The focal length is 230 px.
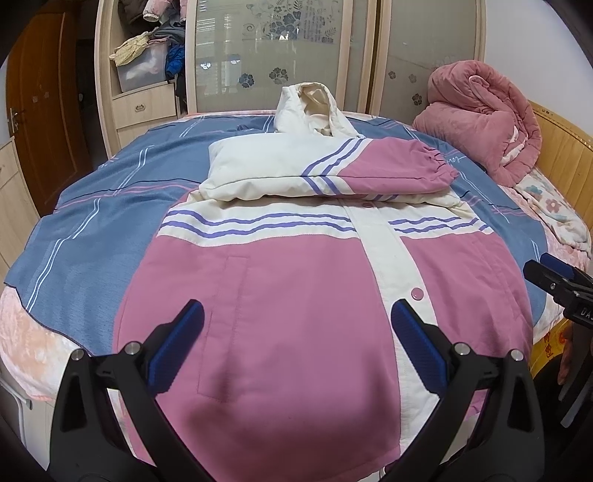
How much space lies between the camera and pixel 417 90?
104.9cm

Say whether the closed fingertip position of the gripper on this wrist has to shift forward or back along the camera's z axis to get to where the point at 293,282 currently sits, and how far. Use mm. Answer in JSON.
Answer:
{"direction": "forward", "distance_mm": 74}

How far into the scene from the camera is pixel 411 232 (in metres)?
0.29

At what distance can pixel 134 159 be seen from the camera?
446 mm

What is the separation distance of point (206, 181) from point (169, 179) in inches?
5.21

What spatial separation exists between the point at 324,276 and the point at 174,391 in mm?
173

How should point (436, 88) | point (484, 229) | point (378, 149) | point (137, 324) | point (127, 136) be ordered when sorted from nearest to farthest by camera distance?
point (137, 324) → point (484, 229) → point (378, 149) → point (436, 88) → point (127, 136)

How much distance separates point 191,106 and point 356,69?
917mm

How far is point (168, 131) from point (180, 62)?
1.694 feet

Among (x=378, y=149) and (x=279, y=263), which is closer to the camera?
(x=279, y=263)

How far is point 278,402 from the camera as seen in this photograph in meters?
0.14

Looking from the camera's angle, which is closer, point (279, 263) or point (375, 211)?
point (279, 263)

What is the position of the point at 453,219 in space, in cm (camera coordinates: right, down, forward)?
(26.6, -2.8, 32.0)

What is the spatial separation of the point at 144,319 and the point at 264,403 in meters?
0.12

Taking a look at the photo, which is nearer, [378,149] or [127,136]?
[378,149]

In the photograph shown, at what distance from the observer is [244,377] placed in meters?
0.15

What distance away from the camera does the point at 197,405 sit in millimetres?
128

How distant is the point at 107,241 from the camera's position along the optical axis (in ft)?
0.78

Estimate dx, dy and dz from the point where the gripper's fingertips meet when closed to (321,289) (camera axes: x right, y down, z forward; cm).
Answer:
(2.3, 1.4, 7.2)

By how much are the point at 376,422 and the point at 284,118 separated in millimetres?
600

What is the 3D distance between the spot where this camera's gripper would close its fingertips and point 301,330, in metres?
0.06

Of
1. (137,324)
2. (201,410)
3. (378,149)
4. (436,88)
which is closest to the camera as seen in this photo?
(201,410)

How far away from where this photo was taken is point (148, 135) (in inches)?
27.95

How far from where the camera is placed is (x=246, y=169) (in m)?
0.31

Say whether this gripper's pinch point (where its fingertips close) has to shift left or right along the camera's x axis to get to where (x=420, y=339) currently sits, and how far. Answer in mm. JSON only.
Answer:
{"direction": "right", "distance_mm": 52}

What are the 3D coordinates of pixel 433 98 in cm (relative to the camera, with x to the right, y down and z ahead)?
(75.0, -75.8, 91.4)

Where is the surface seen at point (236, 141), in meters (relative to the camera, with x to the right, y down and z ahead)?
(-0.106, -0.166, 0.368)
